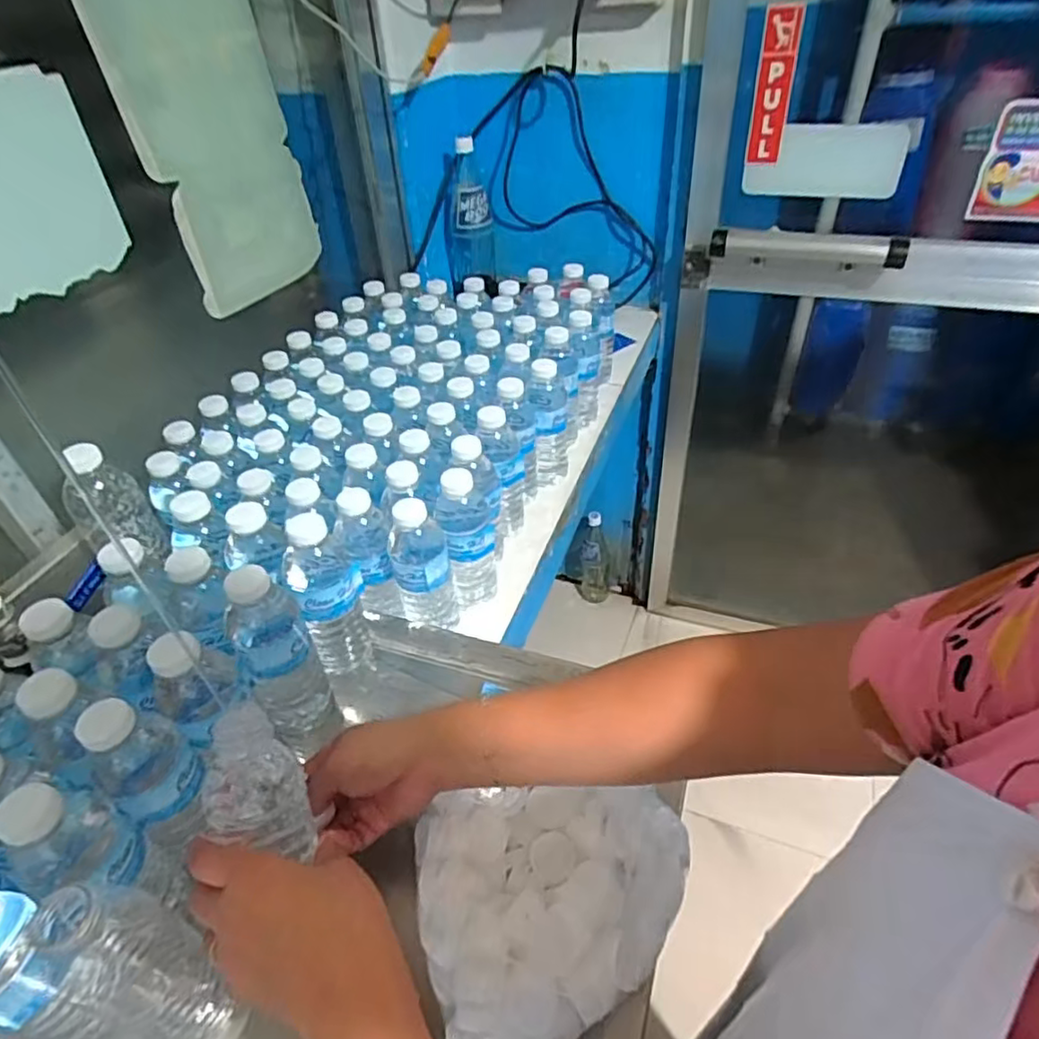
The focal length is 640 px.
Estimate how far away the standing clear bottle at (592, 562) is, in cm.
170.4
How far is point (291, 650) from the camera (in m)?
0.507
